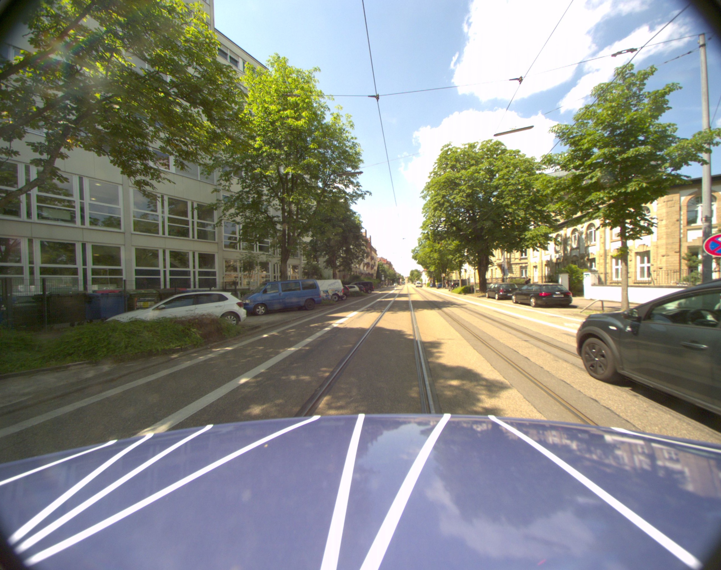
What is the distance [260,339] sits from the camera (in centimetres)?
815

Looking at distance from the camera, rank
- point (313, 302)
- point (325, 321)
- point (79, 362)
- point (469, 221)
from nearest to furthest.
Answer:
point (79, 362) → point (325, 321) → point (313, 302) → point (469, 221)

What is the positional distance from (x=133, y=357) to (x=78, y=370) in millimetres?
829

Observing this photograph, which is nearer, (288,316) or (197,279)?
(288,316)

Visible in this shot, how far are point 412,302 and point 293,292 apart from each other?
32.6 feet

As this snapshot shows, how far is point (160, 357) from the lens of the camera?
5778mm

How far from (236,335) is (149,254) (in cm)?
1813

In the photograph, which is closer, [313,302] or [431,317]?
[431,317]

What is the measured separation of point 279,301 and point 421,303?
34.9 feet

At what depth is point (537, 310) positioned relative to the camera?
14412 millimetres

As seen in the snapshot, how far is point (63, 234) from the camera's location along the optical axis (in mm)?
13593

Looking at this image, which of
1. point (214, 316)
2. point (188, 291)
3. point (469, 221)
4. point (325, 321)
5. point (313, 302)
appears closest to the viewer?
point (214, 316)

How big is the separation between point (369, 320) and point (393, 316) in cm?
157

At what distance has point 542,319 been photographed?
10.8 meters

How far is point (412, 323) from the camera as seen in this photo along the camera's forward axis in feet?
34.2

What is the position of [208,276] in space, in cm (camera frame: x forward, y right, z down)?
(1954, -1186, -90)

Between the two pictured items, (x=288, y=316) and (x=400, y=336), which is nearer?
(x=400, y=336)

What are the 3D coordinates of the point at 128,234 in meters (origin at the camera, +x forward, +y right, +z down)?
(15.72, -14.48, -3.30)

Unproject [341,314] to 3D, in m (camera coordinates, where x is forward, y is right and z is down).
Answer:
(13.69, -1.13, 1.46)

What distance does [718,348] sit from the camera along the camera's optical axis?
235 cm

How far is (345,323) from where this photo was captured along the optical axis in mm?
10687

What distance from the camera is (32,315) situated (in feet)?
28.3

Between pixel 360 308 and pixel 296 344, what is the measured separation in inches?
395
